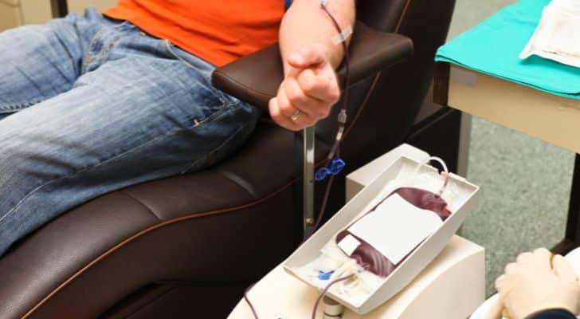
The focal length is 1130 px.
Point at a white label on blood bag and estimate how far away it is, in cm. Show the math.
Pixel: (396, 227)
Endpoints: (351, 233), (442, 221)
Size in pixels = √((442 - 351)² + (233 - 221)²) = 92 px
Real size ≈ 12.2 cm
Distance from the camera = focal length · real size / size in pixels = 1130 · 12.2 / 92 = 149.8 cm
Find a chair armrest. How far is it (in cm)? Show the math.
Pixel: (269, 68)
Endpoints: (213, 85), (411, 44)
Size in pixels = √((411 - 213)² + (85 - 44)²) = 202 px
Real size ≈ 27.3 cm
Distance from the camera = focal length · real size / size in pixels = 1130 · 27.3 / 202 = 152.7 cm
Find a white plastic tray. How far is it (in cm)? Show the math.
Pixel: (370, 201)
Endpoints: (298, 277), (476, 187)
Size in pixels = √((476 - 298)² + (277 - 187)²) = 199 px
Real size ≈ 26.9 cm
Distance from the camera = focal length · real size / size in pixels = 1130 · 26.9 / 199 = 152.7 cm
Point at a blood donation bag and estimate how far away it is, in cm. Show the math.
Pixel: (393, 229)
Endpoints: (350, 257), (441, 198)
Size in pixels = √((441 - 350)² + (257 - 198)²) = 108 px
Real size ≈ 14.5 cm
Distance from the camera = focal length · real size / size in pixels = 1130 · 14.5 / 108 = 151.7 cm
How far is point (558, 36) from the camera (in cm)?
156.6
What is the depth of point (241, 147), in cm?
177.8
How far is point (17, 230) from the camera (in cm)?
155.5
